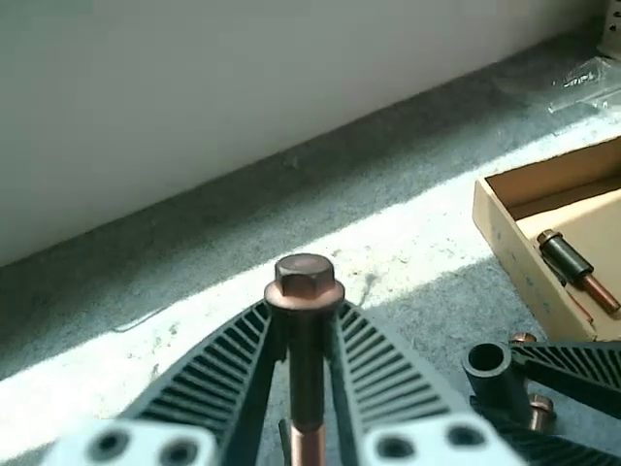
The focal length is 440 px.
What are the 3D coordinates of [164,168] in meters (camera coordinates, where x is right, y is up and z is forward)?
(-0.162, 0.072, 0.486)

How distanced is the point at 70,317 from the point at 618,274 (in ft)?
1.55

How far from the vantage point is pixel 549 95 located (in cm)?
48.8

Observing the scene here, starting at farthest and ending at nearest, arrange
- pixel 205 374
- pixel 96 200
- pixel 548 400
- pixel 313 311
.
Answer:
pixel 96 200 → pixel 548 400 → pixel 313 311 → pixel 205 374

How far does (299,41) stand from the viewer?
0.45 metres

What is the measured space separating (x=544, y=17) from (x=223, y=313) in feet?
1.73

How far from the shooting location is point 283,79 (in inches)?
18.66

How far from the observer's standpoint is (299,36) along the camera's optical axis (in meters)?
0.45

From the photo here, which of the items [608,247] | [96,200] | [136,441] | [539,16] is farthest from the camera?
[539,16]

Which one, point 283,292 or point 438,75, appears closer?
point 283,292

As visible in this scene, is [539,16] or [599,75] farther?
[539,16]

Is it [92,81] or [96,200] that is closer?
[92,81]

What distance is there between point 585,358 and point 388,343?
0.10 meters

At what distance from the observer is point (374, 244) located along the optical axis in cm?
40.2

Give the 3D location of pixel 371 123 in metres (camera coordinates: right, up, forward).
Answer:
(0.073, 0.131, 0.522)

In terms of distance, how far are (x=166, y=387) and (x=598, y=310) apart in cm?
33.2

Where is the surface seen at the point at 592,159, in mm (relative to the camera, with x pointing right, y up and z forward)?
(250, 66, 389)

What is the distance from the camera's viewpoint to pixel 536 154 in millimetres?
435

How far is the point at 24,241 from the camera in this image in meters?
0.48

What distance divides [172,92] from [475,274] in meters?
0.33

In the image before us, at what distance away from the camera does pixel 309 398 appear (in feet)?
0.40

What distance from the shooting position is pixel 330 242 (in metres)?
0.41

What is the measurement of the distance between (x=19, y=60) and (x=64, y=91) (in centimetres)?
4.1
